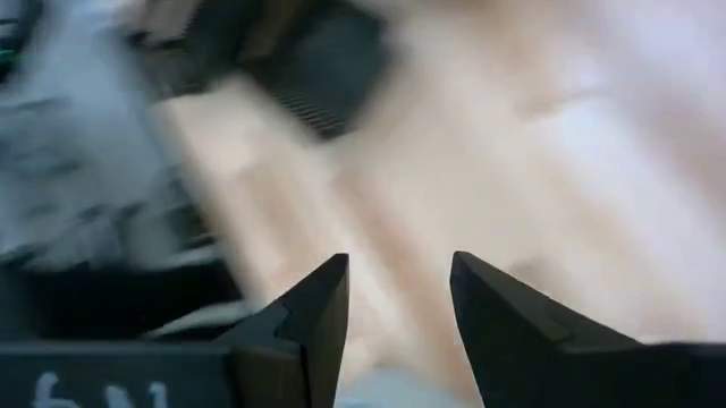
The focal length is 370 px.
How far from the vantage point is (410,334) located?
33.1 centimetres

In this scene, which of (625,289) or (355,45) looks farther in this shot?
(355,45)

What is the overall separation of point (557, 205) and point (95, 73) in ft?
8.13

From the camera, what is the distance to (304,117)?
36.7cm

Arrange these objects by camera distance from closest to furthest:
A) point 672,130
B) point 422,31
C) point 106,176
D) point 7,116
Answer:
point 672,130 < point 422,31 < point 106,176 < point 7,116

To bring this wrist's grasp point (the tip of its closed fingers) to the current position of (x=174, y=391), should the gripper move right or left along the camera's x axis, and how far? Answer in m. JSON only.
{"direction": "left", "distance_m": 0.029}

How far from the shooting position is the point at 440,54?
0.30 metres

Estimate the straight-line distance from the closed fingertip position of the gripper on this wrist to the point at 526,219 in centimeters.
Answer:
20.5

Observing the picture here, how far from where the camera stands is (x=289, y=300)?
75 mm

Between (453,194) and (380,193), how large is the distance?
0.216 ft

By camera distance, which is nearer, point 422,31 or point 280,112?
point 422,31

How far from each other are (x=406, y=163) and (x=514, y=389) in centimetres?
26.4

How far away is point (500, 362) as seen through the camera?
7.4 centimetres

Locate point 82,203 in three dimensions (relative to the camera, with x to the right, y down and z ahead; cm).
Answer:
(-166.0, -2.0, 212.8)

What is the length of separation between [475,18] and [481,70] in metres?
0.04

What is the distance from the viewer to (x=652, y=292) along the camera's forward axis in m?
0.25

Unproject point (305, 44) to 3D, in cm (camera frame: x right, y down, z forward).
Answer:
(-6.0, -15.9, 36.1)

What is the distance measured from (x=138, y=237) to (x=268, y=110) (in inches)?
73.83

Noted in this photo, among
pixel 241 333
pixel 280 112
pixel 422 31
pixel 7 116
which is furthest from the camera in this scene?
pixel 7 116

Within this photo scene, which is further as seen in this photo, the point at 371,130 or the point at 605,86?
the point at 371,130

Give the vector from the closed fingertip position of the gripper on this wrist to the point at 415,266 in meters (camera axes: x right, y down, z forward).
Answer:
(0.032, 0.034, 0.215)

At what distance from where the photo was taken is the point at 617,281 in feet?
0.84

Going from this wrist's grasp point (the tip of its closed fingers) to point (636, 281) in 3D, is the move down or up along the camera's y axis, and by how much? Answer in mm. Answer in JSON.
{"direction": "down", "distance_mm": 33}

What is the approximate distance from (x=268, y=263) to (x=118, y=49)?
371mm

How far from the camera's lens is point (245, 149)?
1.331 feet

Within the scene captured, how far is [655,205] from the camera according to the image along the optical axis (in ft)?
0.80

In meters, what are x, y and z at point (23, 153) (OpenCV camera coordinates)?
(-2.251, -0.349, 2.390)
